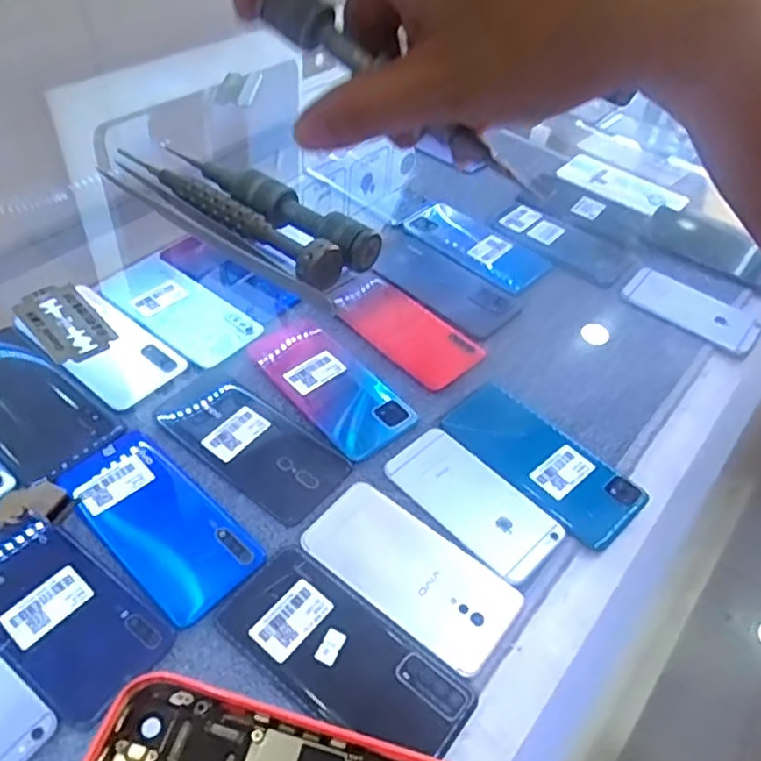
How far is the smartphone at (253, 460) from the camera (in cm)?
53.7
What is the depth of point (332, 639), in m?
0.42
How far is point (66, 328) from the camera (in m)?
0.23
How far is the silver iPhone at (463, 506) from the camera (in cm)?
50.9
